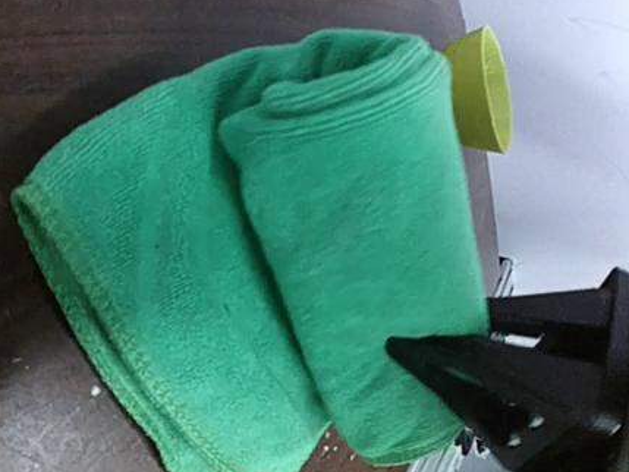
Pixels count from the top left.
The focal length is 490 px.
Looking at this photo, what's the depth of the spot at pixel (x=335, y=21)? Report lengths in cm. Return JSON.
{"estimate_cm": 25.8}
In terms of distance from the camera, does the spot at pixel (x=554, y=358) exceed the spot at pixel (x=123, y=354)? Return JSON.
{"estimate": true}
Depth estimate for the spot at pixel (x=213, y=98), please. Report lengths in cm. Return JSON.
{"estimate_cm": 14.8}
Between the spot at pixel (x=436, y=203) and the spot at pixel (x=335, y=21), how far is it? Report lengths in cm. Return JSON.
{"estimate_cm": 15.6}
